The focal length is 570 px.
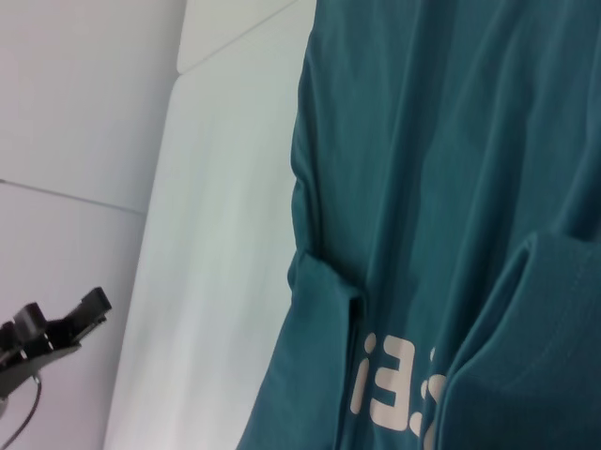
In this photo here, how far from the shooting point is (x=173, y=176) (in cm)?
76.0

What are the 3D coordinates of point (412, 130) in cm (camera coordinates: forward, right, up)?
(37.3, 7.0, 6.3)

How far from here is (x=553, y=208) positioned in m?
0.28

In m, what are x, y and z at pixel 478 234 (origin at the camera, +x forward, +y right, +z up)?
(0.313, 0.095, -0.004)

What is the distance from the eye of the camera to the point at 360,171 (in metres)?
0.42

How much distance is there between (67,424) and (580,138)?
2.544ft

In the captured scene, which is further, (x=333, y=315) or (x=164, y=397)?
(x=164, y=397)

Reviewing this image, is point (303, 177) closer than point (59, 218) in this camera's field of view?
Yes

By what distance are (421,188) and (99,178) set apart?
60.5 cm

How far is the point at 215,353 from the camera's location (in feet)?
1.86

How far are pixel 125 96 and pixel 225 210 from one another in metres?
0.35

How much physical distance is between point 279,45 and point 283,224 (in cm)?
19.7

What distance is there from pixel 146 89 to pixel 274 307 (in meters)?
0.51

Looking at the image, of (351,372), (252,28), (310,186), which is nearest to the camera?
(351,372)

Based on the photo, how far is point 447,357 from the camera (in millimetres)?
312

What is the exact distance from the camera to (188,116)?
75.5cm

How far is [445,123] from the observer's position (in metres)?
0.35

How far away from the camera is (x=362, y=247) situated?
1.316 ft

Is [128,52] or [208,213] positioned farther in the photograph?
[128,52]

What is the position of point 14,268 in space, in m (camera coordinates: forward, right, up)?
(0.782, -0.396, -0.057)

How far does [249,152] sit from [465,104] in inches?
11.48

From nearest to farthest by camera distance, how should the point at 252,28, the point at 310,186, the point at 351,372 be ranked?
the point at 351,372 < the point at 310,186 < the point at 252,28

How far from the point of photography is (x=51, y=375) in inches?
31.60
